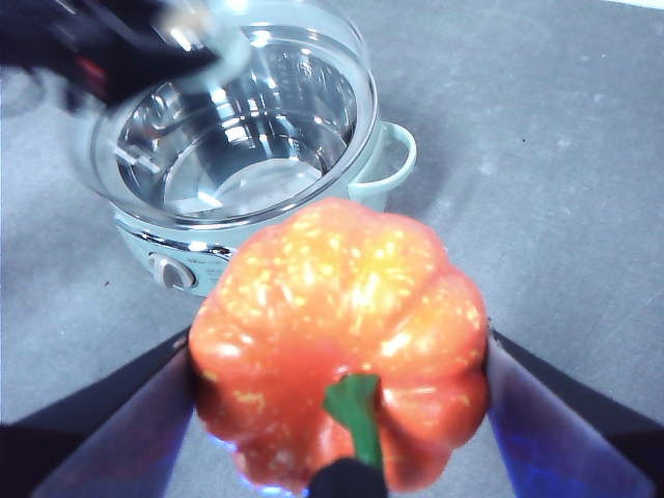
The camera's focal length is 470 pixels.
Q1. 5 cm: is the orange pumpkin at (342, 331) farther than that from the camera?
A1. yes

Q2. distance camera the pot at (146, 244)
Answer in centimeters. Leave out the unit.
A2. 35.8

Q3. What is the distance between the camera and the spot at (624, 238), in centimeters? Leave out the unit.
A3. 43.8

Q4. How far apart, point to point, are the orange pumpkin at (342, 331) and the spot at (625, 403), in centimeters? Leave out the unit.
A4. 35.6

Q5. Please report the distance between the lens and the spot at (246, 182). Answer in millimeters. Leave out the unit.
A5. 517

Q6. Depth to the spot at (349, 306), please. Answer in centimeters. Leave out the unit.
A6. 10.0

